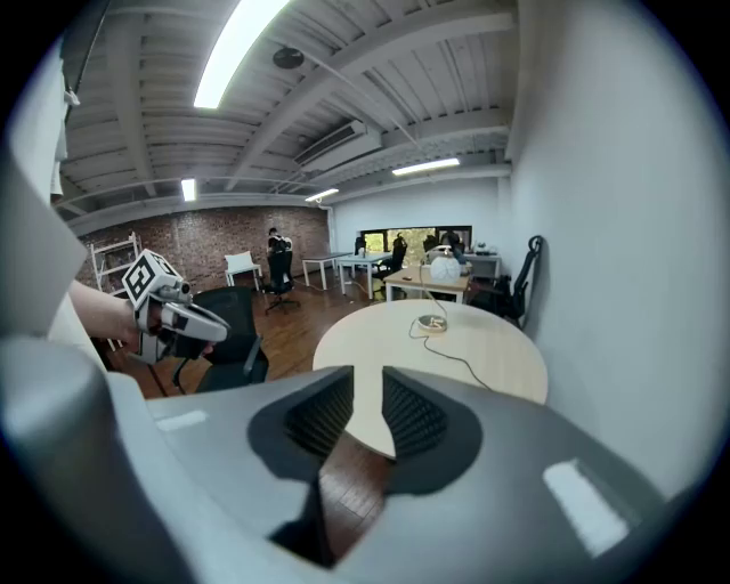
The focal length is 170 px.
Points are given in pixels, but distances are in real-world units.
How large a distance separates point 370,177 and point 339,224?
219.9cm

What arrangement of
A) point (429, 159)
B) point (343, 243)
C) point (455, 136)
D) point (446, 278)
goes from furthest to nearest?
point (343, 243) > point (429, 159) > point (455, 136) > point (446, 278)

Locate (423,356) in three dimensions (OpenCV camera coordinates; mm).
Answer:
(213, 274, 628)

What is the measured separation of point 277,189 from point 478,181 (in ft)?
15.900

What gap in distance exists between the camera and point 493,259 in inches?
106.77

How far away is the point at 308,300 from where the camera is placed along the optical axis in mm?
3436

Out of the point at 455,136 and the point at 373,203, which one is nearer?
the point at 455,136

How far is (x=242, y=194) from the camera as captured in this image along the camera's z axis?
3174 millimetres

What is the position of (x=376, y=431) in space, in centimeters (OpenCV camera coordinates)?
(2.0, 37.1, 36.3)

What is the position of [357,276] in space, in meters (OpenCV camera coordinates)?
(-0.326, -0.282, 4.883)

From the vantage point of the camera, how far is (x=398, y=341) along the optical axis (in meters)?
0.737

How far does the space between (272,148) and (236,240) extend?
2696mm

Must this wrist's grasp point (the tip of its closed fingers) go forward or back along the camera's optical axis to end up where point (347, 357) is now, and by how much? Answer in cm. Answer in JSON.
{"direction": "forward", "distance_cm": 54.9}

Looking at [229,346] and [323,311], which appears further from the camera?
[323,311]

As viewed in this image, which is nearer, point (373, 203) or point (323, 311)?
point (323, 311)

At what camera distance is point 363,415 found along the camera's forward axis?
41.2cm

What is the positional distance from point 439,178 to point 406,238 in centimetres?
185.7

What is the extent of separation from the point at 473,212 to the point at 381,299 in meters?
2.850

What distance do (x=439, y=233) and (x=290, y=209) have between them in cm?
451.1

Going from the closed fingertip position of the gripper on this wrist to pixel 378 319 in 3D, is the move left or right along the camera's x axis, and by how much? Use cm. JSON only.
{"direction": "right", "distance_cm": 5.8}

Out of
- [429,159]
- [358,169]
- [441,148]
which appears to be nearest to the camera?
[441,148]

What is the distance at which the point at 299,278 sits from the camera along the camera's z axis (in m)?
5.200

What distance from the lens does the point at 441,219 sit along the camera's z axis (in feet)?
12.666

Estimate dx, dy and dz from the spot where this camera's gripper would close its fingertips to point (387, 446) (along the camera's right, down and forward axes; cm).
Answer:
(5.0, 32.9, 21.5)

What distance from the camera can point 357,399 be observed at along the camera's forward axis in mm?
464

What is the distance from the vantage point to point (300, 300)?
3424 millimetres

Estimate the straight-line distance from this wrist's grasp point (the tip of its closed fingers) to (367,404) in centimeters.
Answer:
44.9
